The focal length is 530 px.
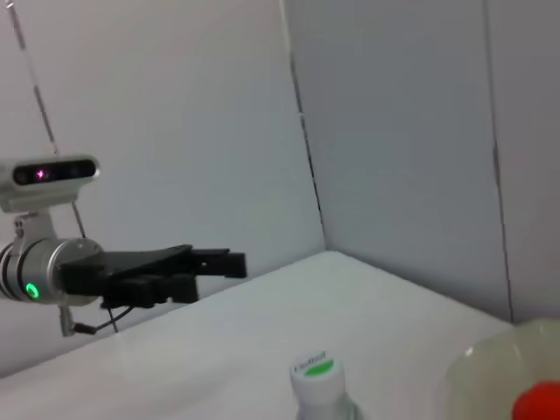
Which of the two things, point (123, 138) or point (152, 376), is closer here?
point (152, 376)

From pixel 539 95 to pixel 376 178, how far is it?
0.976ft

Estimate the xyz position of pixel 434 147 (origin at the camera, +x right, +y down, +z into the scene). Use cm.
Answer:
(18.8, -8.1, 67.1)

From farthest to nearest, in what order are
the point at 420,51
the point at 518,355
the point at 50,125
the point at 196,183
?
the point at 196,183, the point at 50,125, the point at 420,51, the point at 518,355

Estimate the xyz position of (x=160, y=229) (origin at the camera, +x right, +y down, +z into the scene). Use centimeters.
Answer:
(-19.8, 2.9, 83.7)

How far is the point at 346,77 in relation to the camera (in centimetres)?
78.0

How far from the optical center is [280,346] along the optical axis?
0.675 m

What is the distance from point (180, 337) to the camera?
2.478 ft

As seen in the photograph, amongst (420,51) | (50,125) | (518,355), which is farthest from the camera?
(50,125)

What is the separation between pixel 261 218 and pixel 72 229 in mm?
304

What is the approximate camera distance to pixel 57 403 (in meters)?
0.659

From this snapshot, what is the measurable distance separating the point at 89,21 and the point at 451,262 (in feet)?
1.943

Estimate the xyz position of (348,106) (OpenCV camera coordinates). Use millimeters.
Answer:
(94, -158, 796)

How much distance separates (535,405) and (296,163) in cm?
60.0

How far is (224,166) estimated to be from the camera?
2.851 ft

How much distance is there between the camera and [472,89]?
593 mm

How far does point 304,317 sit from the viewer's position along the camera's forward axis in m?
0.738

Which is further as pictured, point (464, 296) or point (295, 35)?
point (295, 35)

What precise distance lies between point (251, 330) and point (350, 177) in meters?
0.292

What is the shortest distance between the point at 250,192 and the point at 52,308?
13.89 inches

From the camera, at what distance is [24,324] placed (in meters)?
0.775

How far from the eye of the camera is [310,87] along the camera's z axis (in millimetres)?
868

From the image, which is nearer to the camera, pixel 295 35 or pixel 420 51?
pixel 420 51
